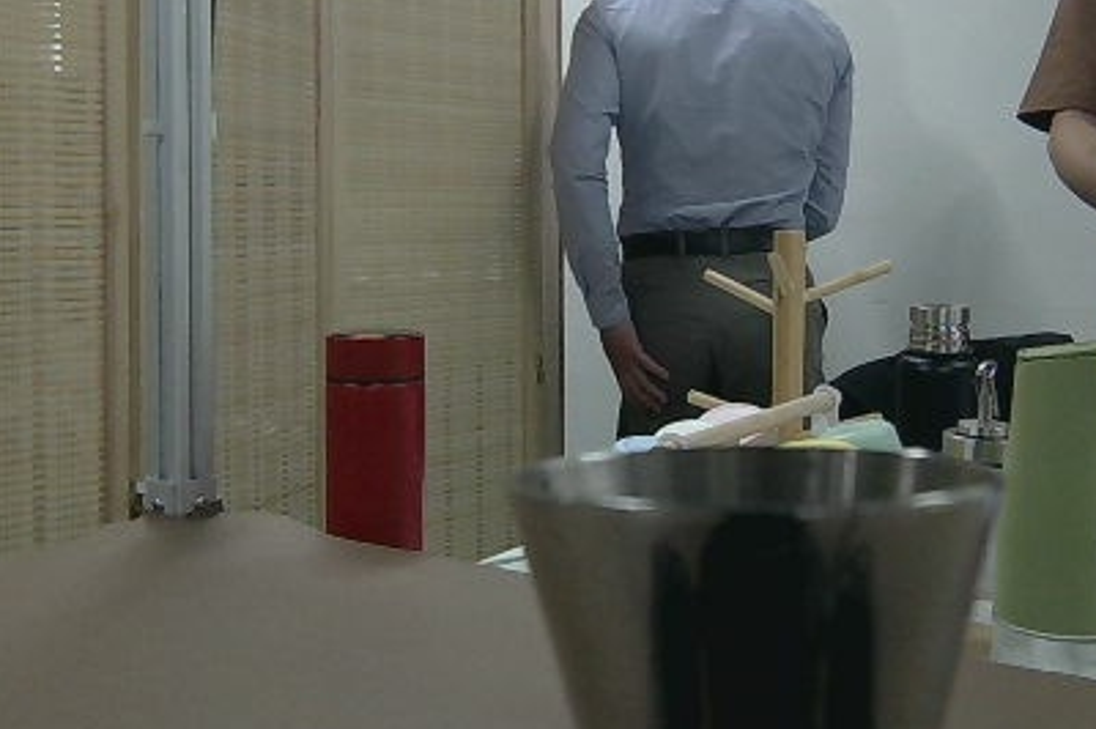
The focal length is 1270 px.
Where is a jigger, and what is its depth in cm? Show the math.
Location: (760, 609)
Edges: (563, 679), (952, 679)
Span in the image = 952 - 563 = 389 px
Physical span ≈ 4.6 cm
Depth = focal length · physical span / span in the image = 1270 · 4.6 / 389 = 15.0 cm
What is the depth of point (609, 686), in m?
0.148
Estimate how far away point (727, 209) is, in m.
1.950
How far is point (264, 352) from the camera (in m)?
1.559
